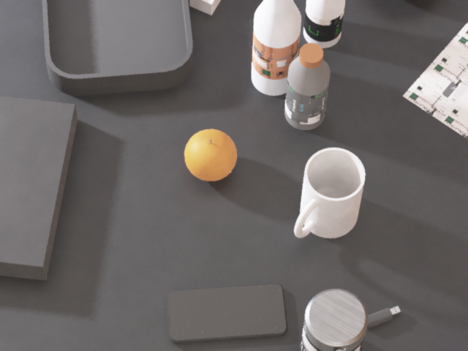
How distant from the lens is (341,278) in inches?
78.19

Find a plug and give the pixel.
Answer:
(382,316)

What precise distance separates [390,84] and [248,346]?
0.43m

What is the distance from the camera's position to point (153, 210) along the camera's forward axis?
2.03 meters

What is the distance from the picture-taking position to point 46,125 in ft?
6.70

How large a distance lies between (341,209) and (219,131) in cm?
19.7

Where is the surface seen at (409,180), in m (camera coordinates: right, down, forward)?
(0.228, 0.006, 2.056)

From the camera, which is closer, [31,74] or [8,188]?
[8,188]

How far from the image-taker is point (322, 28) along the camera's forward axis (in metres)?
2.11

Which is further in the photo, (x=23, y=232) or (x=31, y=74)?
(x=31, y=74)

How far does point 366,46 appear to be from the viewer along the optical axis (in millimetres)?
2156

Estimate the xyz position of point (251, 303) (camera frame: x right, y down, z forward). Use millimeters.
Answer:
(22, 158, 1959)

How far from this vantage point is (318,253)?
2.00m

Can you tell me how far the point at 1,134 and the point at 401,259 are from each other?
1.766 ft

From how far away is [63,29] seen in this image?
2157mm

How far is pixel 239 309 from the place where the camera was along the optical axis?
6.412 ft

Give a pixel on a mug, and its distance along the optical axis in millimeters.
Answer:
(330,182), 2032 millimeters

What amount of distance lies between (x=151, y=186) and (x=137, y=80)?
0.15 meters
